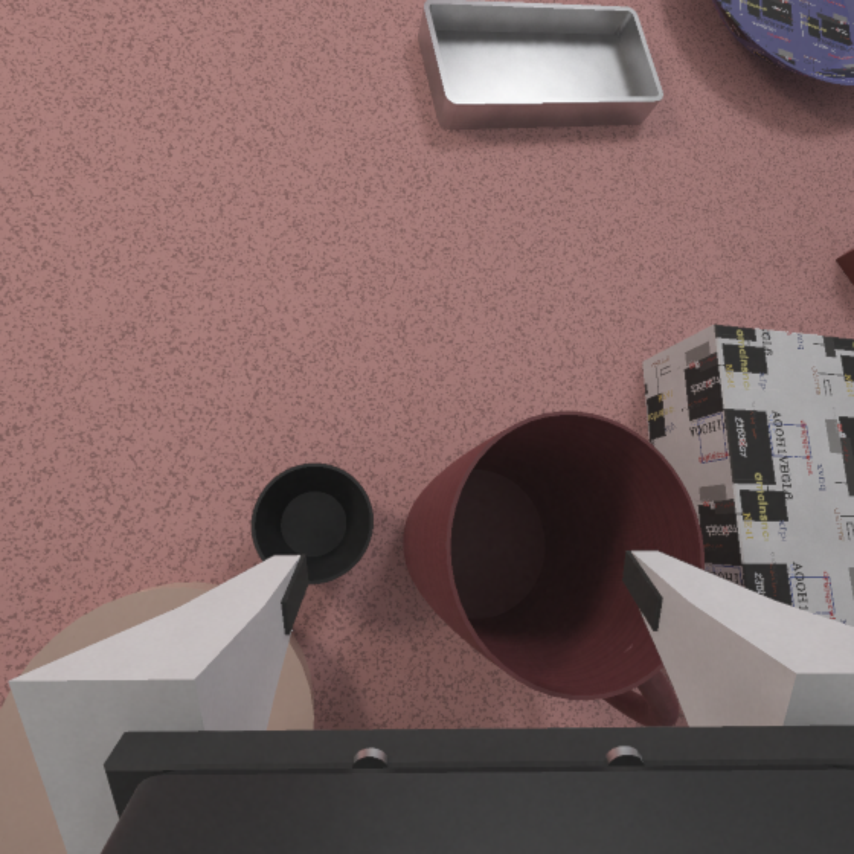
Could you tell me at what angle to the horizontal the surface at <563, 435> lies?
89 degrees
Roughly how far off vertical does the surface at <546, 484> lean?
5 degrees
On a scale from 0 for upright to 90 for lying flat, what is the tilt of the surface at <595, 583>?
3 degrees
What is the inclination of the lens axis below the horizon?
73 degrees
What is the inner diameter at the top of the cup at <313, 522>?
5cm
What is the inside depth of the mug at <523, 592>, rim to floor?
11cm
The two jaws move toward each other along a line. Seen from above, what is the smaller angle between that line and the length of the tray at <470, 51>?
12 degrees
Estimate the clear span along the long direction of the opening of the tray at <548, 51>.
14cm
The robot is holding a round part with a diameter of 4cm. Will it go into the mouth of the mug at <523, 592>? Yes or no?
yes
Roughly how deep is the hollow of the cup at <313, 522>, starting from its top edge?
3cm
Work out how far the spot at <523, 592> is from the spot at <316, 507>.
11cm
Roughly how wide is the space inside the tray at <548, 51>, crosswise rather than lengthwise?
7cm
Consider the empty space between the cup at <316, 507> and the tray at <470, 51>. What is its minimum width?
22cm
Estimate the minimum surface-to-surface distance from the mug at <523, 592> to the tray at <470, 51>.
20cm
